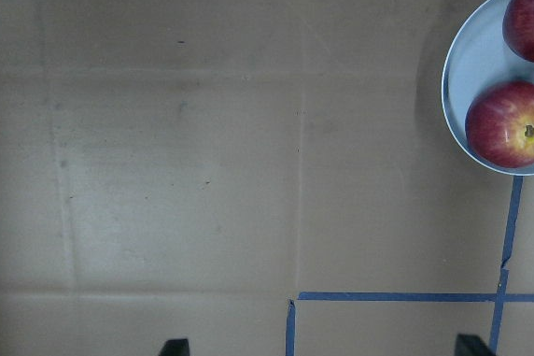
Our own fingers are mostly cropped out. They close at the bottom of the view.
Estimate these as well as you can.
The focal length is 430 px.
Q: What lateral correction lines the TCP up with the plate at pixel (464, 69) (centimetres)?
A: 15.9 to the right
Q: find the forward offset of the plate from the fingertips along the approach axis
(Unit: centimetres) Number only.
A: 28.3
